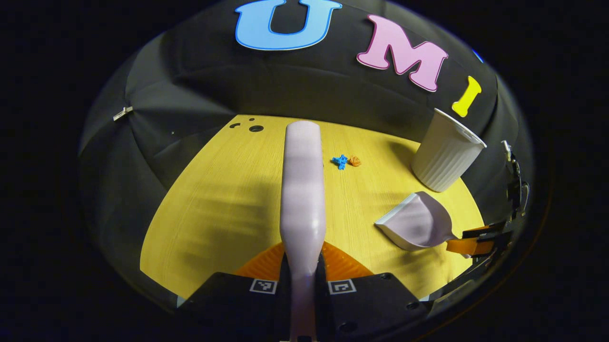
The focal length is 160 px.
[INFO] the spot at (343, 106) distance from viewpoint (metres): 0.497
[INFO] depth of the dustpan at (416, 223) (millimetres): 275
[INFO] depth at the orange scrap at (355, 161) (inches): 16.1
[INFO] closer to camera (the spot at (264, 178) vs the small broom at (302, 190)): small broom at (302, 190)
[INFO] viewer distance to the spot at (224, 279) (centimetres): 6.0
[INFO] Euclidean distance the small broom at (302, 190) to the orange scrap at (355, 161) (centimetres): 33.6
